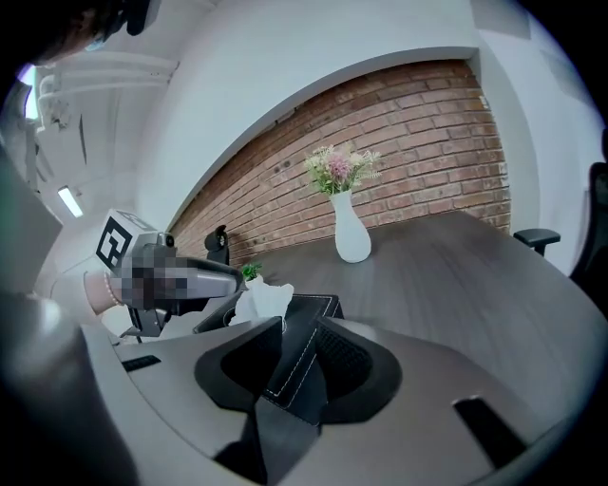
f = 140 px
> Is it the case that point <355, 141> lies farther from the camera than point <225, 132>?
no
> Is it the case that point <397, 213> lies farther from the camera than point <415, 356>?
yes
> Is it the case that point <405, 135> lies farther from the camera than point <298, 121>?
no
> What distance is point <389, 180> from the camera at, in centimeters? Leave out the unit.
53.3
> distance point <355, 141> and point <415, 356>
(Unit: centimeters) Leave out the unit.
73.0
> How much is the distance from point <225, 132> to point <389, 180>, in centimeters? Leave out the unit.
89.0
